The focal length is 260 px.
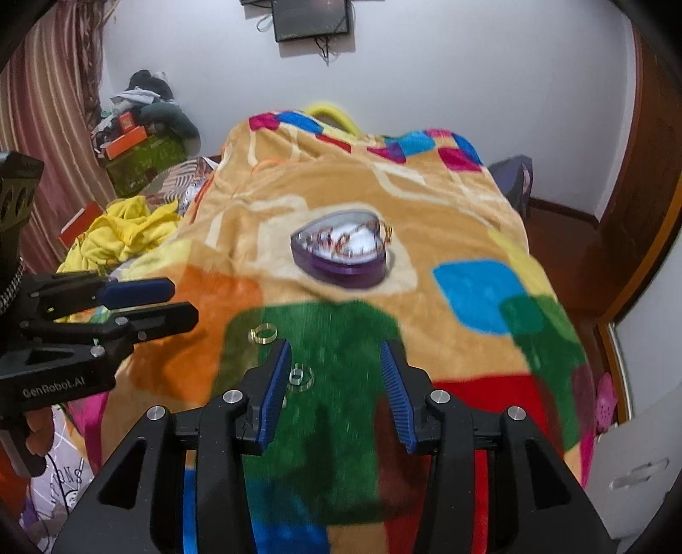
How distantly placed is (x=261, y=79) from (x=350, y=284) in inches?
60.69

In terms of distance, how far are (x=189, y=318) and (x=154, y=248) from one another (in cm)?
53.1

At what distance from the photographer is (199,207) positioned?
57.4 cm

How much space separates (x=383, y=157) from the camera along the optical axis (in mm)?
685

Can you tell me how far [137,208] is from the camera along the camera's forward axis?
59.6 cm

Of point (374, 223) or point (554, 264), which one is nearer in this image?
point (374, 223)

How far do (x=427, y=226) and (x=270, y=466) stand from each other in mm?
301

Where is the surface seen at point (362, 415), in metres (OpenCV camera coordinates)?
(0.020, 0.090, 0.161)

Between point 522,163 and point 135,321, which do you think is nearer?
point 135,321

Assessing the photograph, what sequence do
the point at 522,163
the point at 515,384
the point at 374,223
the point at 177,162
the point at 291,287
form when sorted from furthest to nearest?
1. the point at 177,162
2. the point at 522,163
3. the point at 374,223
4. the point at 291,287
5. the point at 515,384

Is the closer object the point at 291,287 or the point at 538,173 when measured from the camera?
the point at 291,287

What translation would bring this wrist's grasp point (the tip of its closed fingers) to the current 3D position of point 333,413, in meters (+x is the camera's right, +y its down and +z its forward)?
(0.000, 0.053, 0.034)

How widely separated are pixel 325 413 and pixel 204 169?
1097 millimetres

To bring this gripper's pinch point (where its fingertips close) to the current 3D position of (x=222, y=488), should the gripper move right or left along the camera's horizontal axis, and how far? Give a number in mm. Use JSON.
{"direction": "left", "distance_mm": 24}

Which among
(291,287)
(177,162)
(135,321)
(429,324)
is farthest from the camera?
(177,162)

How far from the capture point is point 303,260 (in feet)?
0.880

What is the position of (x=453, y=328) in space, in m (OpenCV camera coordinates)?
(0.100, 0.039, 0.200)

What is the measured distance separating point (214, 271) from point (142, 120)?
5.296ft

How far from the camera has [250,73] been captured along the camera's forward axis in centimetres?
112.0

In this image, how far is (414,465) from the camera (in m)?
0.131

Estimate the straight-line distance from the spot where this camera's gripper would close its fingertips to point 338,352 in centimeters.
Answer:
7.2

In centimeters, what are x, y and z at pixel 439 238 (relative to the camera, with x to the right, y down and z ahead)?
(12.6, -5.1, 29.0)

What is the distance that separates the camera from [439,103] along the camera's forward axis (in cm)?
109.8

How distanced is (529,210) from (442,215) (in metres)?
1.599

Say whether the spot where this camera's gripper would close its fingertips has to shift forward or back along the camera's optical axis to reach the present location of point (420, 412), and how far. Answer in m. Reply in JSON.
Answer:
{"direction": "back", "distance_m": 0.059}

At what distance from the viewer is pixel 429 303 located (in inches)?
8.90

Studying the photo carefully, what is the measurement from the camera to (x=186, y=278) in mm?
244
